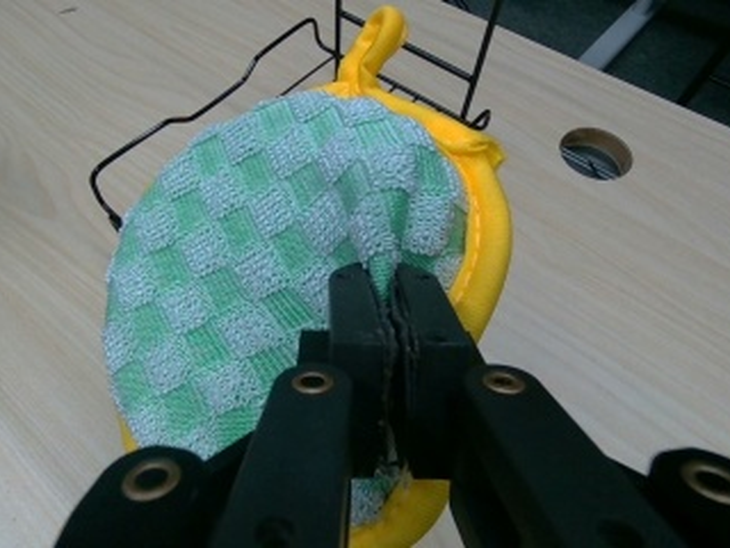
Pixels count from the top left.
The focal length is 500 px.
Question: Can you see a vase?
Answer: No.

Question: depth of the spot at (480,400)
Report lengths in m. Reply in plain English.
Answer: The spot at (480,400) sits about 0.068 m away.

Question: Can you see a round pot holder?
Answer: Yes.

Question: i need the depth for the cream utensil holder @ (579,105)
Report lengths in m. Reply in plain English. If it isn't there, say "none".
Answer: none

